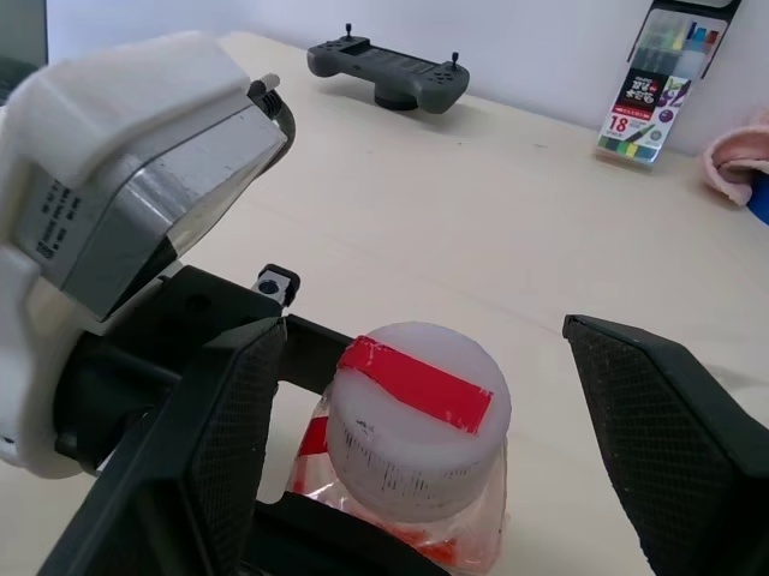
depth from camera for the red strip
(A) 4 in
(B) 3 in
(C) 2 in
A
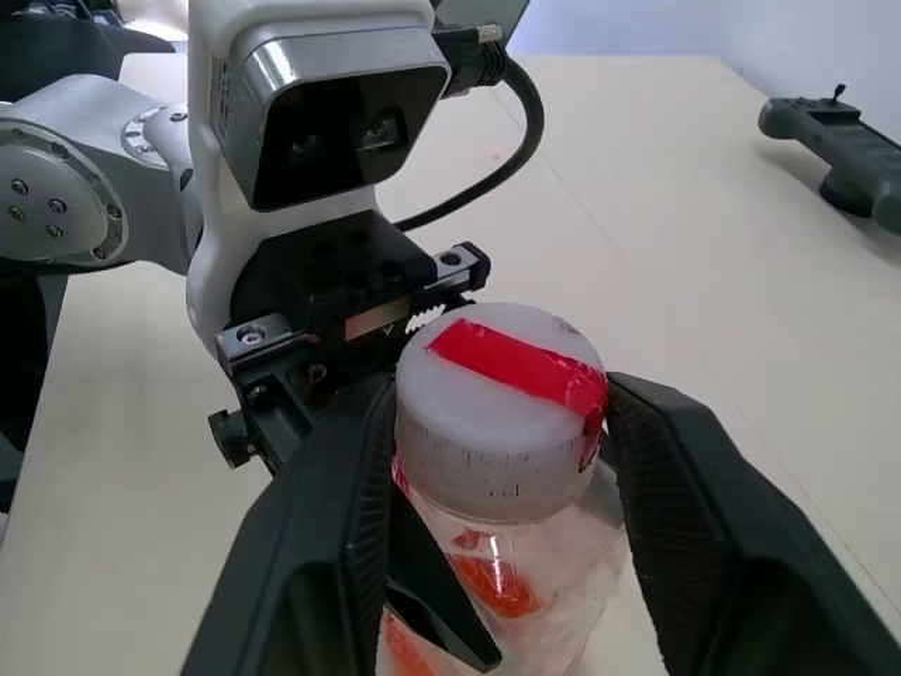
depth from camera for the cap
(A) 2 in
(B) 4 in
B
